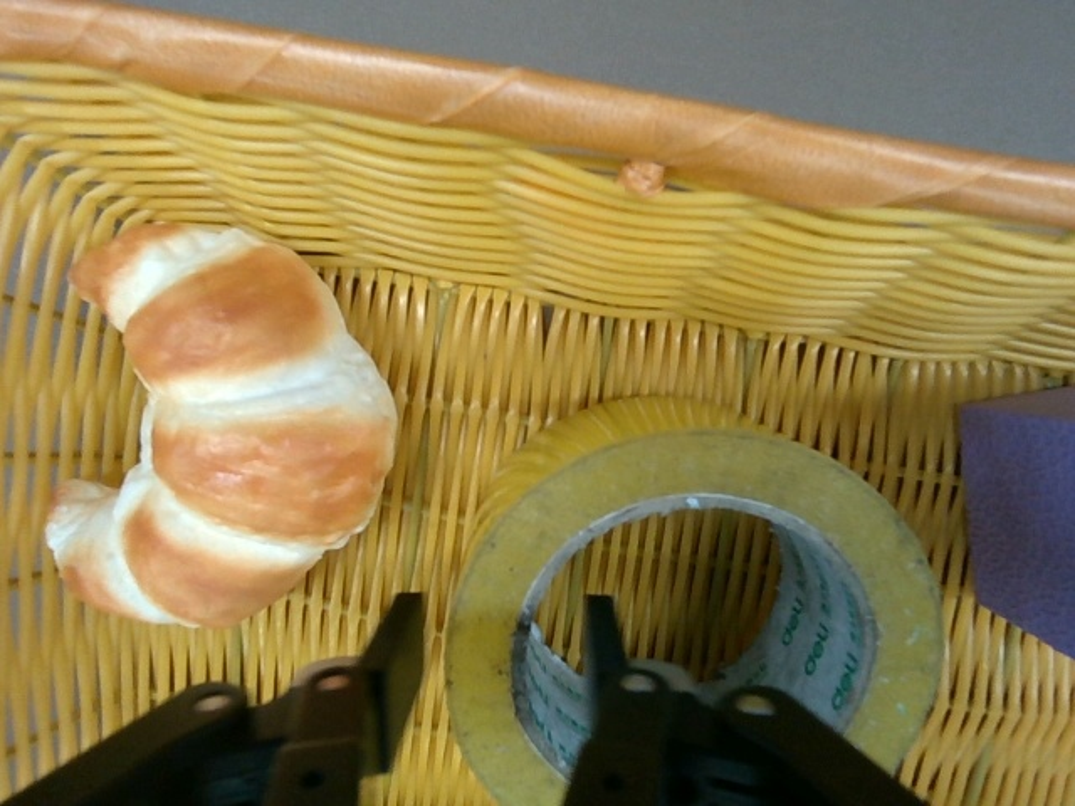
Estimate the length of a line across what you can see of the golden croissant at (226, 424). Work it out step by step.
Real span ~ 9.3 cm
Edges: (206, 625), (246, 233)
Span in pixels = sqrt((246 - 206)**2 + (625 - 233)**2) = 394 px
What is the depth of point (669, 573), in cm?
19.8
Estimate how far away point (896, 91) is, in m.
0.180
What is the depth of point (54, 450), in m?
0.166
